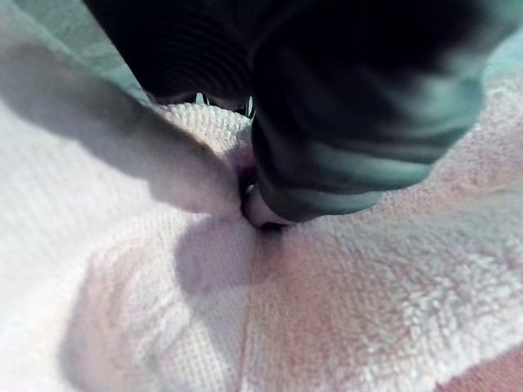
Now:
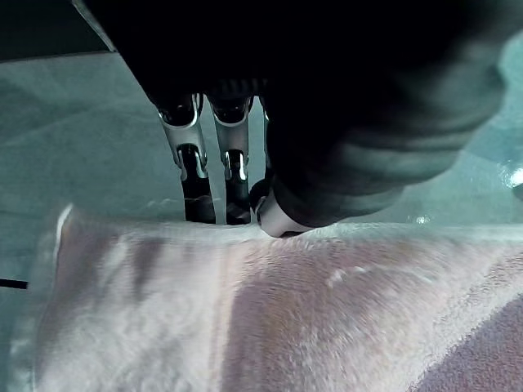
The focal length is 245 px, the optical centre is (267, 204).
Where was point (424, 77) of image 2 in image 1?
on the gripper
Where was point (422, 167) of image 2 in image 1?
on the gripper
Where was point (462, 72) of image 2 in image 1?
on the gripper
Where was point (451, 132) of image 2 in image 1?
on the gripper
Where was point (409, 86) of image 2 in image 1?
on the gripper
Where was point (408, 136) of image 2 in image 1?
on the gripper
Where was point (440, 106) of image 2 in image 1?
on the gripper
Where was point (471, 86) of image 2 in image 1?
on the gripper
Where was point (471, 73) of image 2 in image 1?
on the gripper
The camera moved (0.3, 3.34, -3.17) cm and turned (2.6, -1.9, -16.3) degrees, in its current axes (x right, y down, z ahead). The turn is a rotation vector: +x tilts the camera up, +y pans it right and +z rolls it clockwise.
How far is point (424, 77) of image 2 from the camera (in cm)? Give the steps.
Same point in image 1: it moves with the camera, so can't triangulate
Depth by eye ≈ 4.5 cm
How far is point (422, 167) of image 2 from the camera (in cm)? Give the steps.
Same point in image 1: it moves with the camera, so can't triangulate
Depth by eye ≈ 6.4 cm
